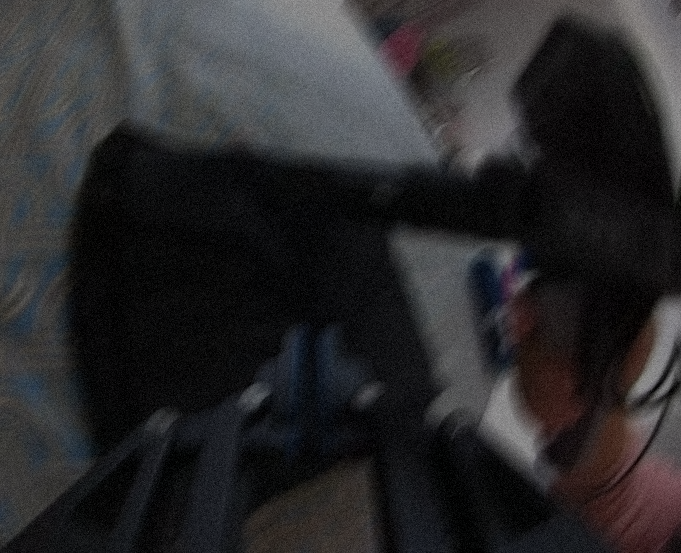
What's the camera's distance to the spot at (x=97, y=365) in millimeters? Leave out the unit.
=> 100
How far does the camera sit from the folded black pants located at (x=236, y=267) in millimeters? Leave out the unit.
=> 172
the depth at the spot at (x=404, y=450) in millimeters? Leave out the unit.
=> 59
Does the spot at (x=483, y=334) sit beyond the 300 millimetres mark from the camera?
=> yes
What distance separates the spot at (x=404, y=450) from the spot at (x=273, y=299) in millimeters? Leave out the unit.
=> 144
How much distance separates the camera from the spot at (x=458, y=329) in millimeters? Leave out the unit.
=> 509
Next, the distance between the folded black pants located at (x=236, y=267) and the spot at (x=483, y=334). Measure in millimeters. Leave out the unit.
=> 625
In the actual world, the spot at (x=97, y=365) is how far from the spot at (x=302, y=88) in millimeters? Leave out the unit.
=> 379
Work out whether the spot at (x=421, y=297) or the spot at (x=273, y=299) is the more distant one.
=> spot at (x=421, y=297)
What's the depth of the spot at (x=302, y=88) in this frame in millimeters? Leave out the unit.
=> 334
